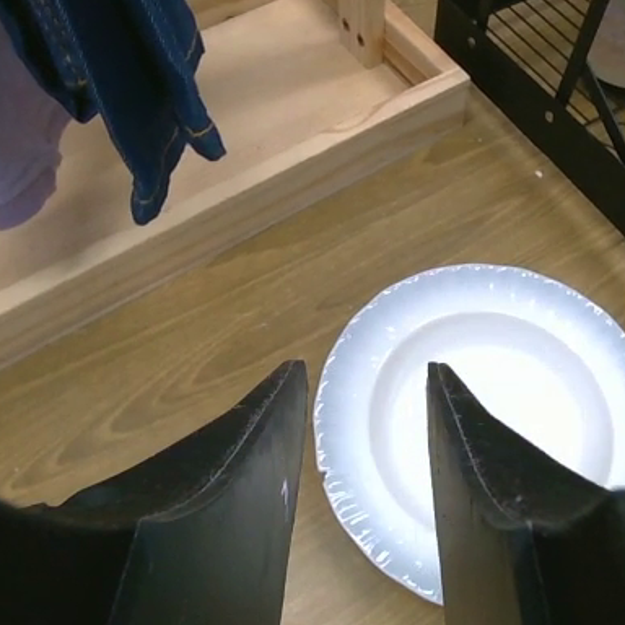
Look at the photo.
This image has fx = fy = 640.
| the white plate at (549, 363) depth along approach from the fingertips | 14.1 centimetres |
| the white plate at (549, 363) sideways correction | Right by 10.3 centimetres |
